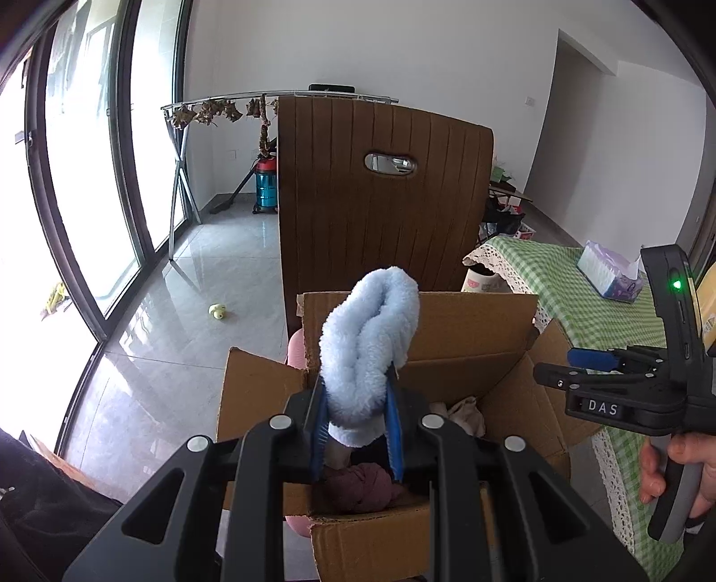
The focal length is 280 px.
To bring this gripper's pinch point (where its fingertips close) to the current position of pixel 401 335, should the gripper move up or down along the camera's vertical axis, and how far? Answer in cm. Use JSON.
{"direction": "up", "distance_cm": 1.9}

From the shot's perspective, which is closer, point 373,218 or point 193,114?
point 373,218

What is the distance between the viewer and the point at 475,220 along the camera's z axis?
0.481m

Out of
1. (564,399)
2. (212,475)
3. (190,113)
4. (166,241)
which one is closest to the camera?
(212,475)

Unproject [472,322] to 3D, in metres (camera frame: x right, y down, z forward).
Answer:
(0.137, 0.025, 0.304)

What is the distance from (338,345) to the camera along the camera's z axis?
0.117 metres

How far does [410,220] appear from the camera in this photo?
19.02 inches

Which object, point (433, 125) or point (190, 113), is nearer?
point (433, 125)

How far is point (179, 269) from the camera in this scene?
1.442 meters

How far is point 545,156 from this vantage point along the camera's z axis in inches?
110.18

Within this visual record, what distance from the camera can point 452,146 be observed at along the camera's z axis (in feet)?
1.393

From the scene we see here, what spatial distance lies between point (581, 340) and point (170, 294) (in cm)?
165.6

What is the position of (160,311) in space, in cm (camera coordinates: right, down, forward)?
(-101.7, 5.3, 117.2)

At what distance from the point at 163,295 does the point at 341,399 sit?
157.4cm

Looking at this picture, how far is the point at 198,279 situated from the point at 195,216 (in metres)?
0.758

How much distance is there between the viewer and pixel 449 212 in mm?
478

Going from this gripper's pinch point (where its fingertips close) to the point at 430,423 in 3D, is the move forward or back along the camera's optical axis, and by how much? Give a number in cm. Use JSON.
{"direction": "back", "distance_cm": 5.5}

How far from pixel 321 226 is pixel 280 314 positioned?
0.894 metres

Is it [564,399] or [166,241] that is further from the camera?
[166,241]

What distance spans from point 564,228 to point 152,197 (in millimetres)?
4299

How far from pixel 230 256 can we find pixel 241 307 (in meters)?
0.490

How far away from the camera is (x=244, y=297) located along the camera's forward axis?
1.341 meters

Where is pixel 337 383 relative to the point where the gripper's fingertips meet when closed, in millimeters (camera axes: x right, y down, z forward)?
(-7, -2, -24)

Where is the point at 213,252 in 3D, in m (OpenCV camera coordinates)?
(-0.924, -0.318, 1.604)

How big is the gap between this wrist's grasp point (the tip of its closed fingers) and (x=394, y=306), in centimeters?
3.7

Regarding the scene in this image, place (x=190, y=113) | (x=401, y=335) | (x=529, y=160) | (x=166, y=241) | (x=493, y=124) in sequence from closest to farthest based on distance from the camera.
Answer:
(x=401, y=335)
(x=190, y=113)
(x=166, y=241)
(x=493, y=124)
(x=529, y=160)

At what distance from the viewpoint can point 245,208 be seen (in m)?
2.126
